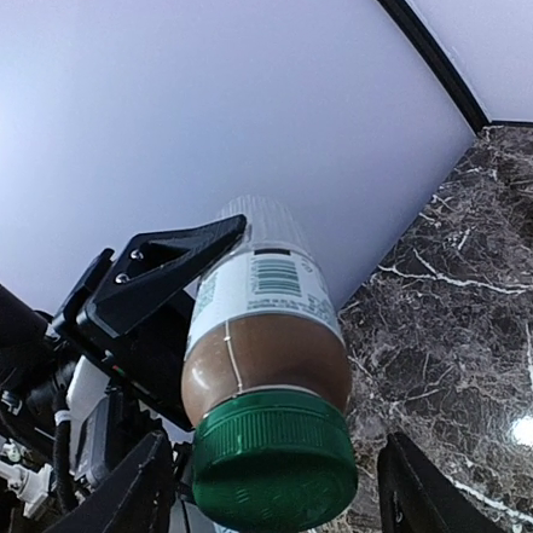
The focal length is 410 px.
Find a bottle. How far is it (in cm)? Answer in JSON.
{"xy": [267, 375], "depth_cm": 10.2}
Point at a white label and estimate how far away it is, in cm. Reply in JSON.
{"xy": [276, 282], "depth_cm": 13.4}
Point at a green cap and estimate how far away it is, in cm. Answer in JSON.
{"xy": [276, 469], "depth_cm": 8.1}
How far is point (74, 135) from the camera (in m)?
0.536
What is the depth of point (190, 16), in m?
0.546
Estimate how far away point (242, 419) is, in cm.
8.7
